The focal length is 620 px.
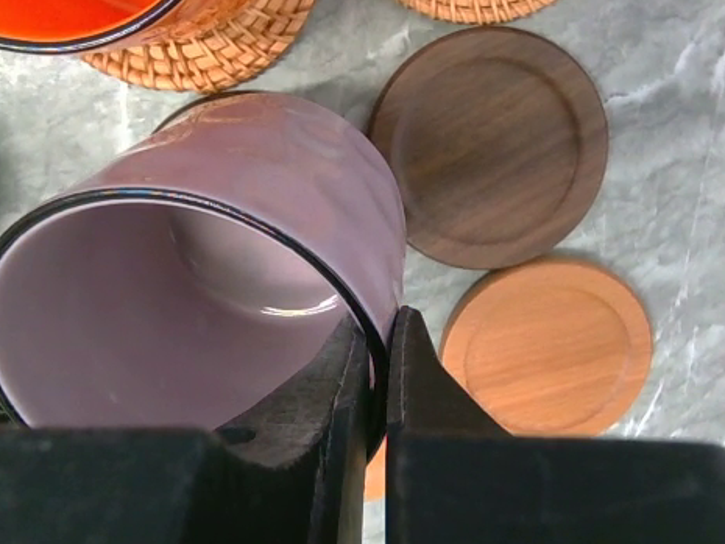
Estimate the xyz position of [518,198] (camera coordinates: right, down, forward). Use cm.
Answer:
(5.9, -2.8, 22.7)

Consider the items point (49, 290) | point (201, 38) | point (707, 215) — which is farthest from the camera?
point (707, 215)

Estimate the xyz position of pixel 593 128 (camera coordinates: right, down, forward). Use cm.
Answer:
(8.4, -5.2, 21.6)

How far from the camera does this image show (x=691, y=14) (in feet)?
0.681

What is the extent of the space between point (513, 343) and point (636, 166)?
0.085 metres

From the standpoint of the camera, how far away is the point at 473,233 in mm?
232

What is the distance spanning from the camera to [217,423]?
174 mm

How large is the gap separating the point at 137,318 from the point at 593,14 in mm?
181

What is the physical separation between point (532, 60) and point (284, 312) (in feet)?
0.399

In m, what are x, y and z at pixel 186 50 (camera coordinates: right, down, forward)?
(-0.060, -0.076, 0.211)

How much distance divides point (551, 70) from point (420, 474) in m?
0.204

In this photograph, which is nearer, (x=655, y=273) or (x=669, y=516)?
(x=669, y=516)

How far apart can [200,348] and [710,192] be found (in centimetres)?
19.8

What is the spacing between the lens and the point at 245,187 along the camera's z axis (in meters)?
0.119

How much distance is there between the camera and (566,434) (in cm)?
26.3

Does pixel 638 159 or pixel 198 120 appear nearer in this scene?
pixel 198 120

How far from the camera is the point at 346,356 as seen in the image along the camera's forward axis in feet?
0.364

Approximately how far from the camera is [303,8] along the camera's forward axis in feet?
0.673

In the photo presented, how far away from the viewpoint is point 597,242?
23.9 cm

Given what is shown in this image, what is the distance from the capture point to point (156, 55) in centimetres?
21.2

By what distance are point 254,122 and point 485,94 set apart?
97mm

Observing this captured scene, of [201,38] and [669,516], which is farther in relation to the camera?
[201,38]

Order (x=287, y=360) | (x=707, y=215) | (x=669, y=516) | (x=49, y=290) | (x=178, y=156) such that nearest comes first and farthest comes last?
(x=669, y=516), (x=178, y=156), (x=49, y=290), (x=287, y=360), (x=707, y=215)
